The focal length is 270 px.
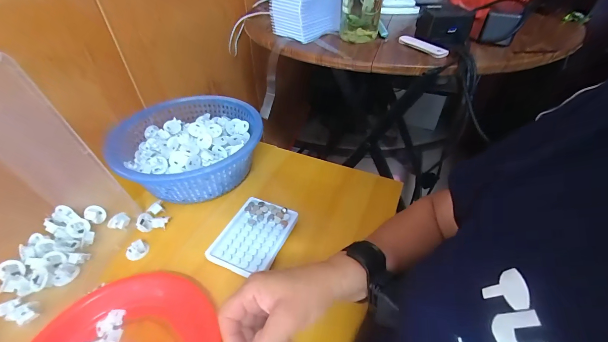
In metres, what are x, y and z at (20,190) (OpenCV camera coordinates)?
(-0.485, 0.033, 0.470)

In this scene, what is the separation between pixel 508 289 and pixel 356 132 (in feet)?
3.906

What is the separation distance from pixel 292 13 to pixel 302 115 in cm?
80.4

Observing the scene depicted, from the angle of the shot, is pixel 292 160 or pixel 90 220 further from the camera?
pixel 292 160

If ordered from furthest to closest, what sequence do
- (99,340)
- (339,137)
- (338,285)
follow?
(339,137) → (99,340) → (338,285)

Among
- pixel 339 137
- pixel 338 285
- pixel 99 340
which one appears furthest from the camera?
pixel 339 137

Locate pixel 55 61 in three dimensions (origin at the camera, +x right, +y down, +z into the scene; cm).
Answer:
(-43.6, -19.1, 48.1)

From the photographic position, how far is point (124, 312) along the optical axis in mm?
372

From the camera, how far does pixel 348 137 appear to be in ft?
4.440

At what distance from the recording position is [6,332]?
0.360 metres

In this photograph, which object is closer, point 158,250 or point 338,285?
point 338,285

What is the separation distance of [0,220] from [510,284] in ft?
2.273

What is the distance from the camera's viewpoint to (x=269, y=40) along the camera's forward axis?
562 millimetres

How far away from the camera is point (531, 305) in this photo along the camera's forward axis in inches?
6.26

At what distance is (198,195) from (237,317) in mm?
280

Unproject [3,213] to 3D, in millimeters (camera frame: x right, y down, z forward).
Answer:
(-500, 71, 458)

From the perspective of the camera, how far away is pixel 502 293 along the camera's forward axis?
6.81 inches

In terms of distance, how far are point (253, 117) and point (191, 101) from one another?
156 millimetres

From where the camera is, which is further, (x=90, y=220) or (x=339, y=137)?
(x=339, y=137)

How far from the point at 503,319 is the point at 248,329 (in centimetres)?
21.9

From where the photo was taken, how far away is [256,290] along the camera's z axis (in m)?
0.264

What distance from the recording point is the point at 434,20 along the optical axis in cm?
47.9

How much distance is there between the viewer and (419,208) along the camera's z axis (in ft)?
1.215
